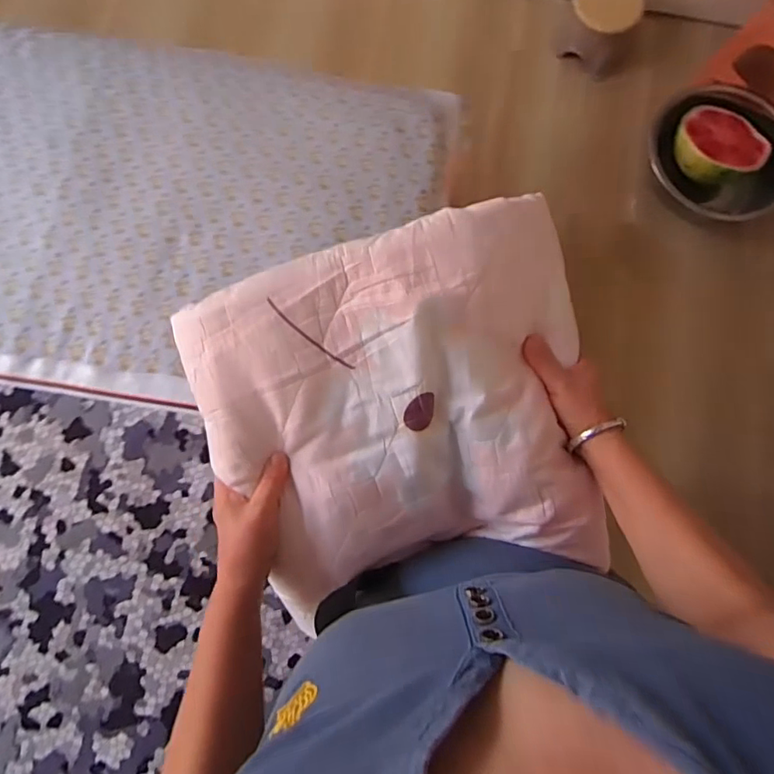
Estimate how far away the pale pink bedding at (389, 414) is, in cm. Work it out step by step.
Endpoints: (206, 439), (578, 357)
Actual size ~ 33.7 cm
Apparent size = sqrt((578 - 206)**2 + (439 - 357)**2) = 381 px
Focal length ~ 520 px
Depth = focal length * actual size / apparent size = 520 * 33.7 / 381 = 46.0 cm
